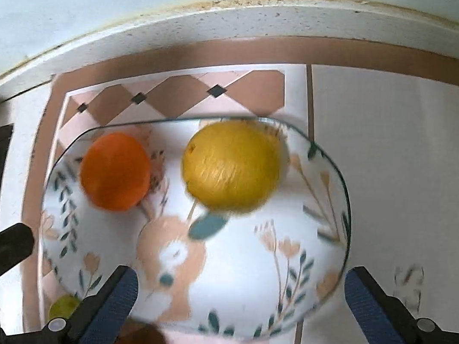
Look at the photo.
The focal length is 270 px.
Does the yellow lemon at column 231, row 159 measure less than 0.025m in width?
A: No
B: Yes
A
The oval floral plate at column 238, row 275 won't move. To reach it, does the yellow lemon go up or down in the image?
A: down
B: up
A
